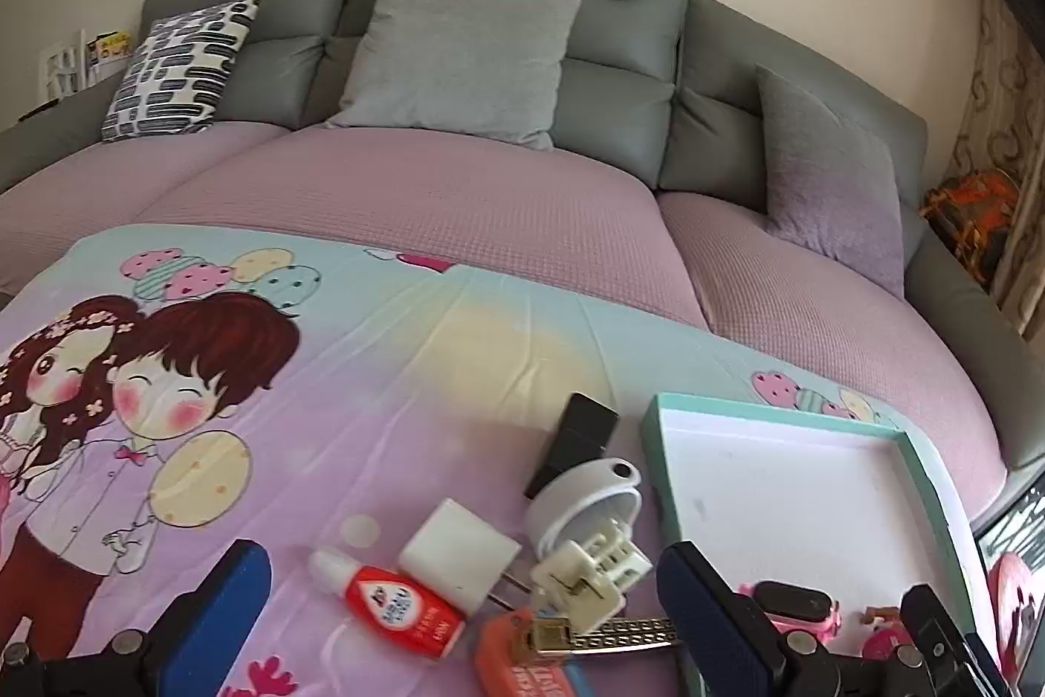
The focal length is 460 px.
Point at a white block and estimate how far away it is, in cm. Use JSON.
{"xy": [460, 561], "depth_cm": 19.3}
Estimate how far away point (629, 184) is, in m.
0.692
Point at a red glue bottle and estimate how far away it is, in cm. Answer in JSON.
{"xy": [404, 610], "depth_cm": 18.1}
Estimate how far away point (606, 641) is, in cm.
16.1
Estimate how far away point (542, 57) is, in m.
0.632
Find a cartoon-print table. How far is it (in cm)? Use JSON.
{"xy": [389, 364], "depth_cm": 29.5}
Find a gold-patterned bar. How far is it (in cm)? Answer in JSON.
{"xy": [611, 632], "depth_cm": 16.6}
